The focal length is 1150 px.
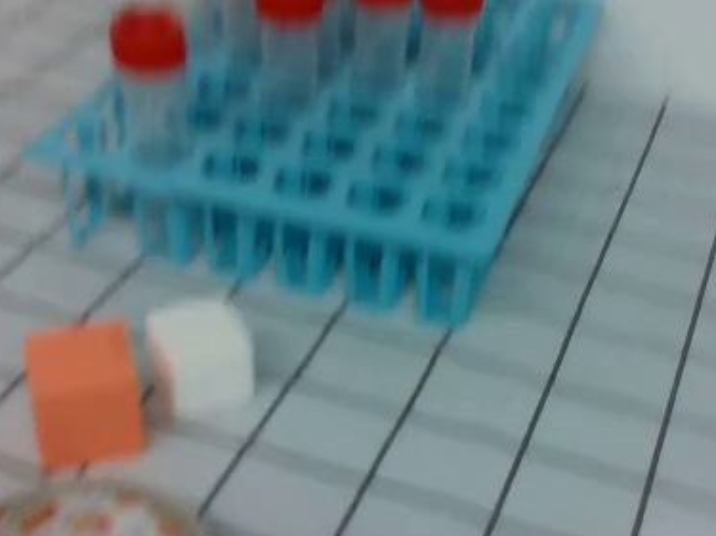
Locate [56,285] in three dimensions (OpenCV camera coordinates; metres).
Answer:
(-0.129, 0.008, 0.505)

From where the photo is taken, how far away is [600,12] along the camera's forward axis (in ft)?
2.13

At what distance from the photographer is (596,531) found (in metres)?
0.41

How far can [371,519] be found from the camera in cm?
40.5

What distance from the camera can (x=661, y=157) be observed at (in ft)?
2.03

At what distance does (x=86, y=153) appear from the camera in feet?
1.61

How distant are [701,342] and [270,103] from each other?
0.716 ft

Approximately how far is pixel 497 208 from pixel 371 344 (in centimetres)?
7.7

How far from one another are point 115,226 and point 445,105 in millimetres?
163

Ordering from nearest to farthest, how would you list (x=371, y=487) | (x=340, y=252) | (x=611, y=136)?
(x=371, y=487), (x=340, y=252), (x=611, y=136)

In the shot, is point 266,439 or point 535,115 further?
point 535,115

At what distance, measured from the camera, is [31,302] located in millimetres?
494

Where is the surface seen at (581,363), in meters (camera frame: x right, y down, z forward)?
(0.094, 0.040, 0.480)

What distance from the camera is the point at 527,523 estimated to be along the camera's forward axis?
40.7 cm

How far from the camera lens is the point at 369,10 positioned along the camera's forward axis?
1.735 feet

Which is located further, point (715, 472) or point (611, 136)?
point (611, 136)

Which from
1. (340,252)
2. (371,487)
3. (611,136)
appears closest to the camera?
(371,487)

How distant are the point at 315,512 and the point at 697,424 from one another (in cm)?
16.0

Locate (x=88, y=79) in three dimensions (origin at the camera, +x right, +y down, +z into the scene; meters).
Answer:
(-0.148, -0.104, 0.653)

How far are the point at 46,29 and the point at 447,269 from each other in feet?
1.10

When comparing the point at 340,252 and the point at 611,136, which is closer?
the point at 340,252

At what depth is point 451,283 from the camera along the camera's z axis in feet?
1.61

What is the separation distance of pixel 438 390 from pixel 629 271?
12.8 cm
